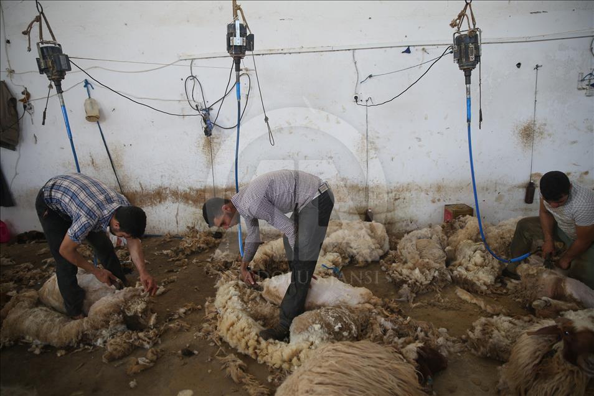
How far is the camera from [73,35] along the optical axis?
467cm

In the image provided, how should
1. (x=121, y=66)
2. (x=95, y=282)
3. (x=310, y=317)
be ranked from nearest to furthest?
(x=310, y=317), (x=95, y=282), (x=121, y=66)

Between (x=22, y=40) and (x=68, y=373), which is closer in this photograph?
(x=68, y=373)

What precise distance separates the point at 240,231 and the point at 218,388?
1.68m

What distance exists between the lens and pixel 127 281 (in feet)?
12.0

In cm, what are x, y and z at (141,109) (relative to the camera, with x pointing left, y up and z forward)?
(218, 123, 473)

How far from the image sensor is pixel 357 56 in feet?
14.1

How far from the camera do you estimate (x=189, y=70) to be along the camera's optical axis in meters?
4.55

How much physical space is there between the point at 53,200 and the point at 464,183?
4.61 m

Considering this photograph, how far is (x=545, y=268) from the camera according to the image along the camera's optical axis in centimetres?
299

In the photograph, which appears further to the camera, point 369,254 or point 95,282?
point 369,254

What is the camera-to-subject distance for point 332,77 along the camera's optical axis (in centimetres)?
439

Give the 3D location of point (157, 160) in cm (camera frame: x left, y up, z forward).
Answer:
(202, 54, 489)

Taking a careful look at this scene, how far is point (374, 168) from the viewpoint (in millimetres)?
4629

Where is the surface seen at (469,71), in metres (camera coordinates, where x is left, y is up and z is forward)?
(-1.56, 1.15, 3.06)

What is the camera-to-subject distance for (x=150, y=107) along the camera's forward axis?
15.5 ft

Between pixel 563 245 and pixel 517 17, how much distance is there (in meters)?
2.80

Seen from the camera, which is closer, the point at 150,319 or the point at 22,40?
the point at 150,319

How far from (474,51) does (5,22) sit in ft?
20.2

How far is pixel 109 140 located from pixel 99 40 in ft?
4.40

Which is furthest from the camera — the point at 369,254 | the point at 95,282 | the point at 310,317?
the point at 369,254

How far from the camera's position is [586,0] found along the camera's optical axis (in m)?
4.02

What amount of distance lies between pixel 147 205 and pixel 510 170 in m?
5.15
